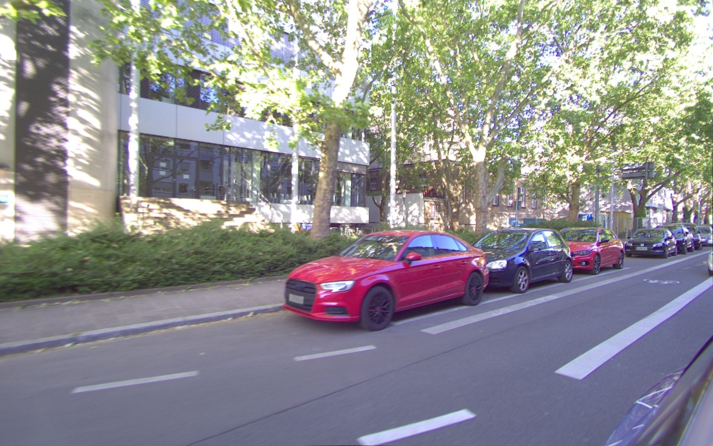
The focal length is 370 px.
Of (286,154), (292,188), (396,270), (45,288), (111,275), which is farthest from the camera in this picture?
(286,154)

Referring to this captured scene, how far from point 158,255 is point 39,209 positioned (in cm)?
799

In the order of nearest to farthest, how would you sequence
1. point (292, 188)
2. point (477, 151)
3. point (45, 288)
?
point (45, 288)
point (477, 151)
point (292, 188)

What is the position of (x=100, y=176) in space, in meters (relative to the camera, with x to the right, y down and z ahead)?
(-9.22, -1.50, 13.50)

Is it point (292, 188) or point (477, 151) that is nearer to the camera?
point (477, 151)

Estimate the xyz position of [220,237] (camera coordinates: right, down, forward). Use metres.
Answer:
(-3.33, 0.45, 9.38)

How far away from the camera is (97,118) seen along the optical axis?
527 inches

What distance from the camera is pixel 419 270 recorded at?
594 centimetres

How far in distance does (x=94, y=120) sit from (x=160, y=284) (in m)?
9.33

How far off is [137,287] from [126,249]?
3.49 ft

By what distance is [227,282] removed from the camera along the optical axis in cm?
805

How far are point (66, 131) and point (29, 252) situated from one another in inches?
324

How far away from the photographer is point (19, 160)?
11.9 metres

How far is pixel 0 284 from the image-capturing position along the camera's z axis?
582 cm

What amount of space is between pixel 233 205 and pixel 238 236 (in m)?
7.84

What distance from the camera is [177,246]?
834 centimetres

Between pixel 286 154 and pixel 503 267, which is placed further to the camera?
pixel 286 154

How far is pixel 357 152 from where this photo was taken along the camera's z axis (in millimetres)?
27220

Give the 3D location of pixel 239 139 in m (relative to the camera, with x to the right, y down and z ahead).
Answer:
(-6.55, -4.45, 21.47)

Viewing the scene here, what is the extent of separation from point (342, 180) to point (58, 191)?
55.7 feet

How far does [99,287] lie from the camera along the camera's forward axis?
6.71m

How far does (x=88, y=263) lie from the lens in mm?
6702
